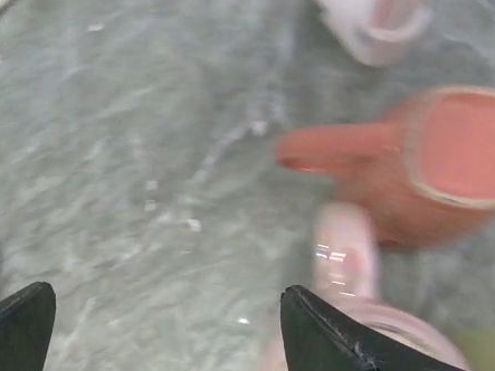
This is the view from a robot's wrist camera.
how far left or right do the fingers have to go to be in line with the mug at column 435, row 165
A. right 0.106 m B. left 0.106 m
A
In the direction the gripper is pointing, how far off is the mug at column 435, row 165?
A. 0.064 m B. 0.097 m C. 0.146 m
A
